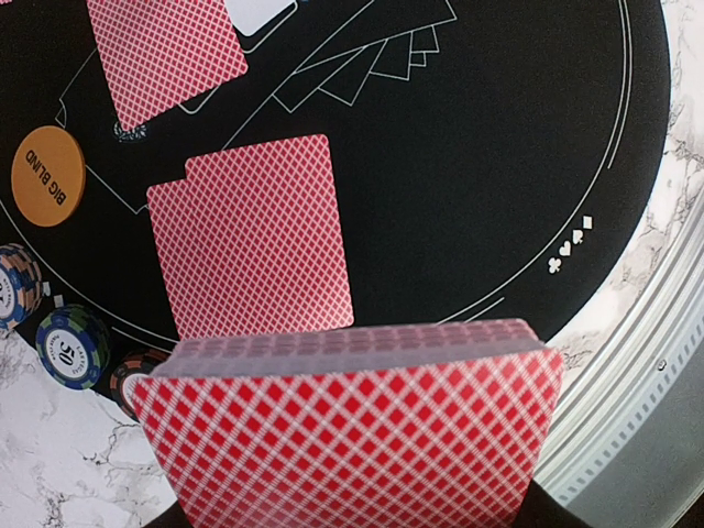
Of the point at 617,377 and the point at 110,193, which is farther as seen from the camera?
the point at 617,377

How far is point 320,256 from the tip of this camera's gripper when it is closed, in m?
0.09

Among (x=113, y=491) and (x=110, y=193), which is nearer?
(x=110, y=193)

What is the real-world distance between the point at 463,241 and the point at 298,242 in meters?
0.08

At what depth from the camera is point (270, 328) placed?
16.9 cm

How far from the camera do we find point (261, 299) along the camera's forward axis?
6.49 inches

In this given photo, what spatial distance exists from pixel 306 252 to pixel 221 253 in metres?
0.04

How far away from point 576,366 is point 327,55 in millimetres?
231

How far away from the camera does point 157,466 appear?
0.606 ft

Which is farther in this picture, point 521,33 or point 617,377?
point 617,377

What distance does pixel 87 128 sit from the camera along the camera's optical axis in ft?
0.43

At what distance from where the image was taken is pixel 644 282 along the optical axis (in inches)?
8.00

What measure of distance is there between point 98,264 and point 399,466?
0.17 meters

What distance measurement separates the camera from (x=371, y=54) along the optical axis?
0.472 feet

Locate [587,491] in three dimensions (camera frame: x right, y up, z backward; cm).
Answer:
(21.4, -20.5, -25.9)

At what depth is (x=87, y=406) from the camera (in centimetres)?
16.8

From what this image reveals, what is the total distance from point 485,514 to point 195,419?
2.10 inches

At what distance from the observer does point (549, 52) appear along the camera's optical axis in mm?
153

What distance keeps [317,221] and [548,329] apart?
14.3 cm

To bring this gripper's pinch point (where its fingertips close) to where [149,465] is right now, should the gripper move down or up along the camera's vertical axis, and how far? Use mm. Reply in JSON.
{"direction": "down", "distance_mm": 68}

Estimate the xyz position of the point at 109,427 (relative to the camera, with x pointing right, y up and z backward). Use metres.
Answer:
(-0.149, -0.093, -0.173)

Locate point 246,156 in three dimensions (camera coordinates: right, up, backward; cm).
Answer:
(-4.8, 4.9, -14.8)

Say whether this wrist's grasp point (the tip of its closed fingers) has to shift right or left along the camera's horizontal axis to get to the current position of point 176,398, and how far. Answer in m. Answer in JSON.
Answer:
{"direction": "left", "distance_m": 0.025}

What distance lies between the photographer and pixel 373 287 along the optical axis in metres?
0.17

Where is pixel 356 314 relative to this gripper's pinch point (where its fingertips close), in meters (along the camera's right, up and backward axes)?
(-0.002, 0.033, -0.081)

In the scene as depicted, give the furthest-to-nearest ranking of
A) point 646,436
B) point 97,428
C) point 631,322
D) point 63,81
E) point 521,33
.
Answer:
1. point 646,436
2. point 631,322
3. point 97,428
4. point 521,33
5. point 63,81

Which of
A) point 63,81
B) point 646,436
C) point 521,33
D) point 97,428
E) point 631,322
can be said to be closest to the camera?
point 63,81
